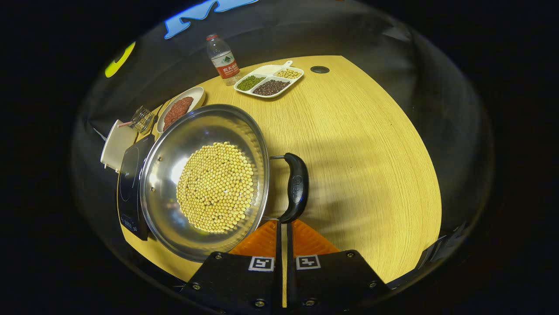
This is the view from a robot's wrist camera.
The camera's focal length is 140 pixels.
**I'm checking: the pot at (x=205, y=183) further than 10 centimeters from the camera? Reply YES or NO.**
YES

**I'm checking: point (x=204, y=209) further than 40 centimeters from the camera? Reply YES or NO.**
NO

**I'm checking: point (x=357, y=137) further than 9.1 centimeters from the camera? Reply YES or NO.**
YES

